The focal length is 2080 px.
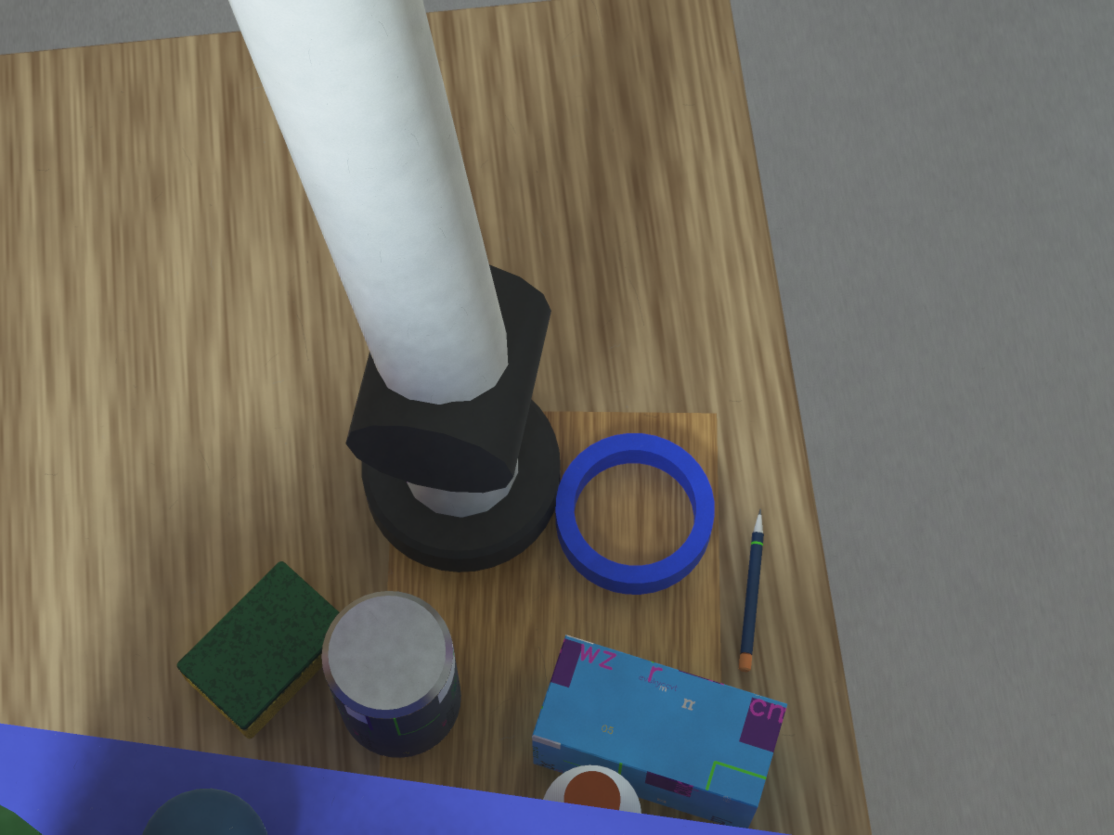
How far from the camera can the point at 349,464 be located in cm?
132.5

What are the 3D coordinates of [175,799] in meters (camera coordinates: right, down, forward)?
(-0.165, 0.165, 0.899)

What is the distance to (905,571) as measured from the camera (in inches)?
82.41

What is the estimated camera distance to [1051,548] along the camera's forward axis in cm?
210.2

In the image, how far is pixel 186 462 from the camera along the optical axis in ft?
4.348

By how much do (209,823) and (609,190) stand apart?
63.5cm

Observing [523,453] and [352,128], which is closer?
[352,128]

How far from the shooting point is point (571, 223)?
138.8 centimetres

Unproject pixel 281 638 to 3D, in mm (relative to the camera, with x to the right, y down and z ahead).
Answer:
(-166, 133, 1250)

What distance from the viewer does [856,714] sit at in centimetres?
203.9

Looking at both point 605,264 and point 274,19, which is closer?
point 274,19

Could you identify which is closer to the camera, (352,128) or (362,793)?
(352,128)

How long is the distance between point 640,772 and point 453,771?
131 millimetres

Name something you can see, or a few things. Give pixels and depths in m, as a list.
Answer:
- can [393,674]: 1.161 m
- pen [751,596]: 1.285 m

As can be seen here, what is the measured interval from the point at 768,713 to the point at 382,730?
0.722ft

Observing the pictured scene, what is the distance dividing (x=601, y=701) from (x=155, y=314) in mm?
409

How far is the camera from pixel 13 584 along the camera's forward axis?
1296 mm

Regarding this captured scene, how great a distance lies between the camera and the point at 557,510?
4.222ft
